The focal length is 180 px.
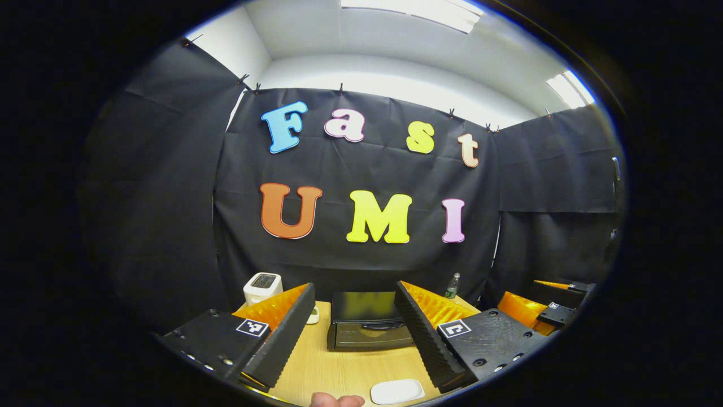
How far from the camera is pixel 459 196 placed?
93.1 centimetres

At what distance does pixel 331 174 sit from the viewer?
33.91 inches

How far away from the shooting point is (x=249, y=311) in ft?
0.260

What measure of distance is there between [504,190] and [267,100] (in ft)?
5.163

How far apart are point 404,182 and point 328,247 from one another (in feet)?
1.771

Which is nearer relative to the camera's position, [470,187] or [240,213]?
[240,213]

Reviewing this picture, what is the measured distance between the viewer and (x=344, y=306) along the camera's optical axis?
0.454 meters

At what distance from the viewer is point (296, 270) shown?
2.598ft

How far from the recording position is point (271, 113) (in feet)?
2.532

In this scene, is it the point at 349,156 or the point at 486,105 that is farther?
the point at 486,105

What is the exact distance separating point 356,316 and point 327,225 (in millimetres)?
524

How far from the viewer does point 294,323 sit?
0.086 meters

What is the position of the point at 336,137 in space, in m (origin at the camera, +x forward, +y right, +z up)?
(0.872, -0.121, 0.415)

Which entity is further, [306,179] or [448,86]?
[448,86]

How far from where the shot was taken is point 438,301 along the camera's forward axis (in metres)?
0.100

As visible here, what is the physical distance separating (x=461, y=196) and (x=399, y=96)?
0.817 m

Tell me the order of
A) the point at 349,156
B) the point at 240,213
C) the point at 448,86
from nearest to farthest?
the point at 240,213, the point at 349,156, the point at 448,86

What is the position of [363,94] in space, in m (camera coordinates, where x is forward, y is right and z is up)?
(0.899, 0.023, 0.782)

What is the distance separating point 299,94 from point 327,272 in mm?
1135

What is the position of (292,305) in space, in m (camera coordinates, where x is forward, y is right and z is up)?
(0.098, -0.045, -0.074)

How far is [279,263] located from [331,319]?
50.8 centimetres

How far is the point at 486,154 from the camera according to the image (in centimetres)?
95.1

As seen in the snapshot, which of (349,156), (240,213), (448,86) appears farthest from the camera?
(448,86)
